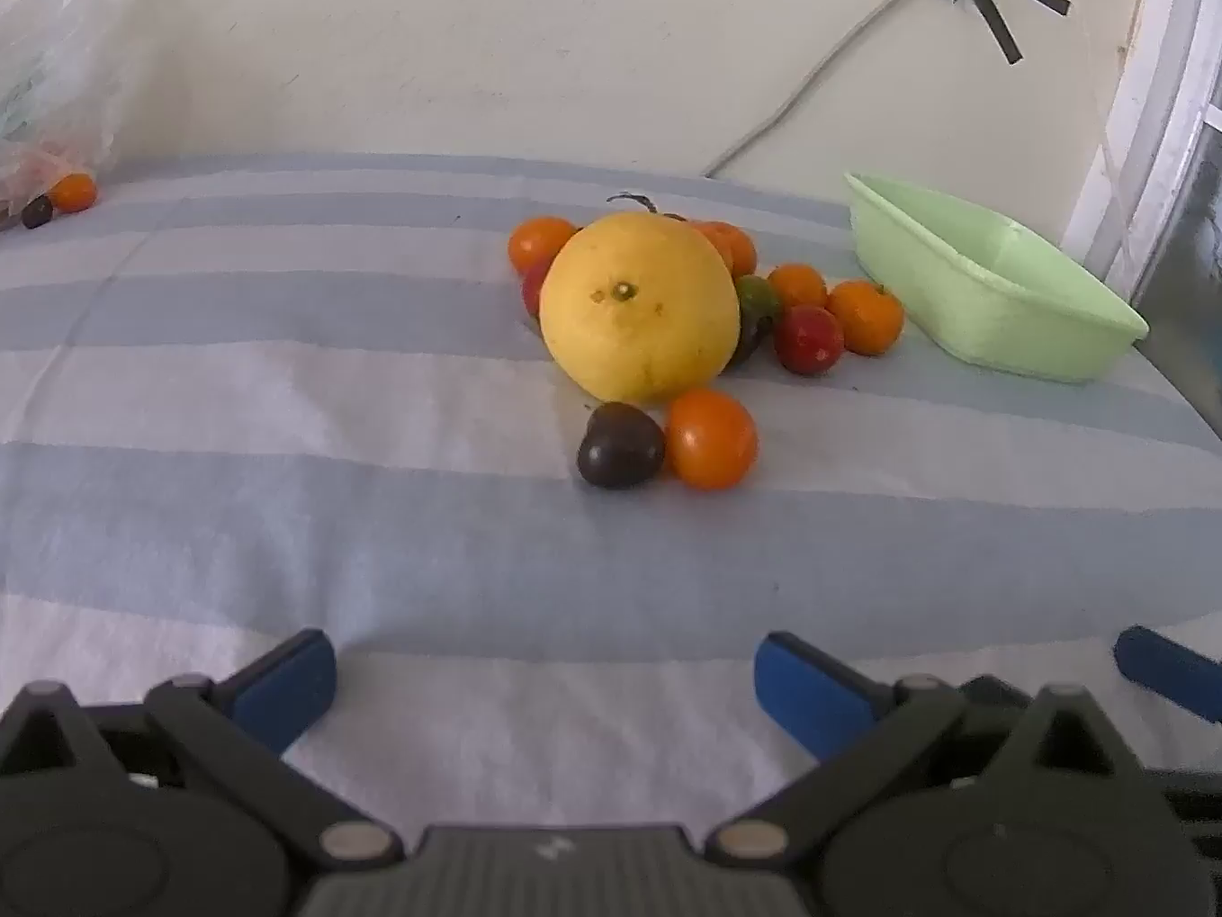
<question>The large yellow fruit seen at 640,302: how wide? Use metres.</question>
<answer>0.065 metres</answer>
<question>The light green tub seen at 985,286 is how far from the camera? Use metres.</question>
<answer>0.258 metres</answer>
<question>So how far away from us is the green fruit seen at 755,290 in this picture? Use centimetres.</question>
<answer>26.1 centimetres</answer>
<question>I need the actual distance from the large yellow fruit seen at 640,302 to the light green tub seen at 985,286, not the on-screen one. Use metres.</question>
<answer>0.188 metres</answer>
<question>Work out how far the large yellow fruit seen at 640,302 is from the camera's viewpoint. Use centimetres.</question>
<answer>20.2 centimetres</answer>
